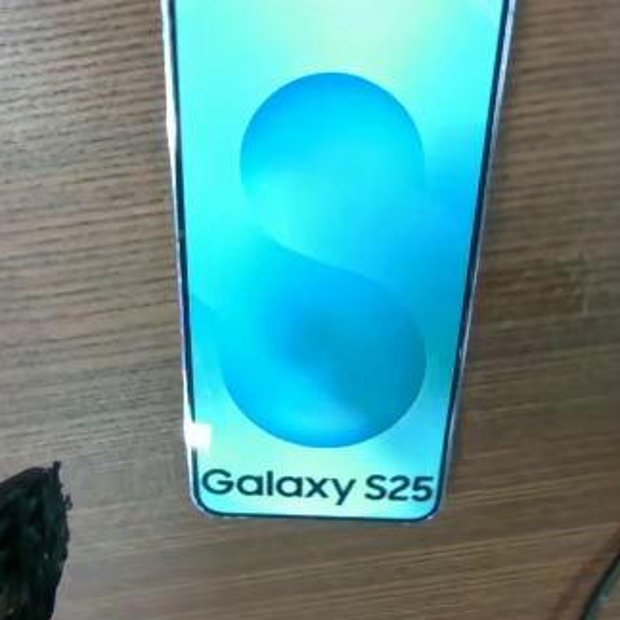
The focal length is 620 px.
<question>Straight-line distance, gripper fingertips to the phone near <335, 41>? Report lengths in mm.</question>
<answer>Close to 91 mm.</answer>
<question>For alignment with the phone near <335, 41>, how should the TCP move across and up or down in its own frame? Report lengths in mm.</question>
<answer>It's 5 mm left and 61 mm up in the gripper's frame.</answer>
